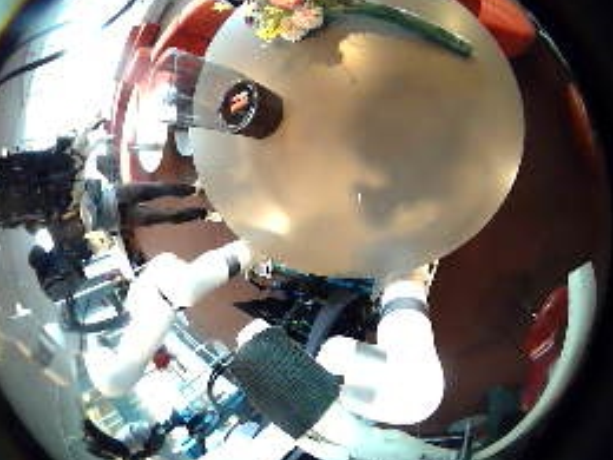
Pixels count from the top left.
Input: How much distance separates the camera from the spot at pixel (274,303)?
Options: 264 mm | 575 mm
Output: 575 mm
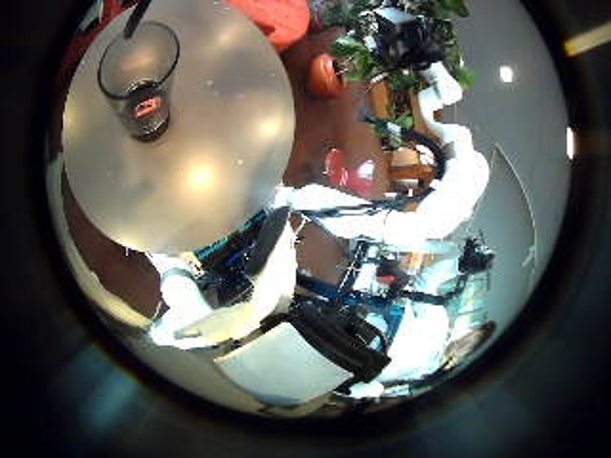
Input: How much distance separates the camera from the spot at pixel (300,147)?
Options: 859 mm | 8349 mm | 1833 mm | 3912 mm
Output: 1833 mm
